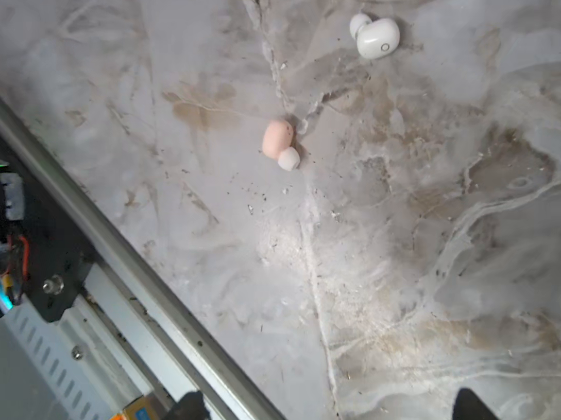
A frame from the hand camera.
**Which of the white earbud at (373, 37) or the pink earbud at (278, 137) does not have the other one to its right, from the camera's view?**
The white earbud.

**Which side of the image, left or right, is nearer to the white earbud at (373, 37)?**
Right.

